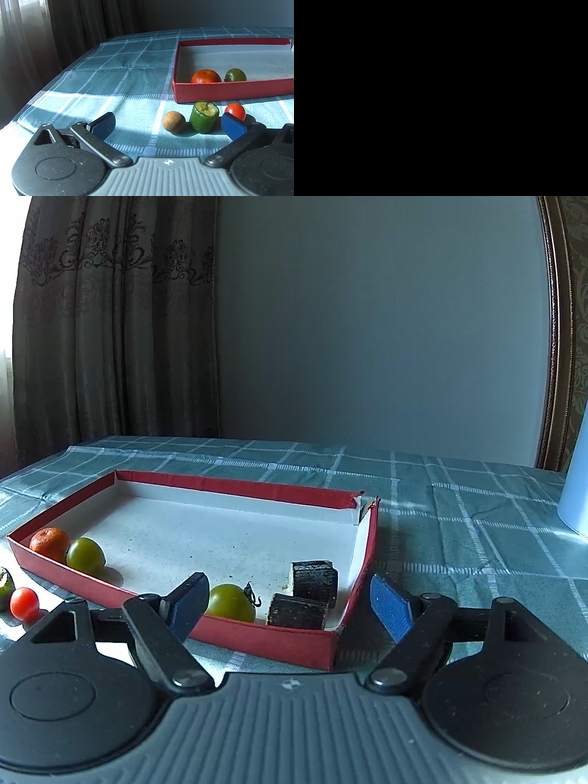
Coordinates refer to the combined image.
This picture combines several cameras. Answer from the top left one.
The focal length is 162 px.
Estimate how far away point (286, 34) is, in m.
0.493
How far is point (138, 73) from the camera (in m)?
0.335
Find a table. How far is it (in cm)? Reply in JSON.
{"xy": [129, 75], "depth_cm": 32.8}
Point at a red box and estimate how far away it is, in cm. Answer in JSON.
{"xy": [248, 90], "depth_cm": 20.8}
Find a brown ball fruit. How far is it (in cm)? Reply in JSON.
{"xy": [173, 122], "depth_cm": 17.5}
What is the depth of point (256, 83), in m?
0.200
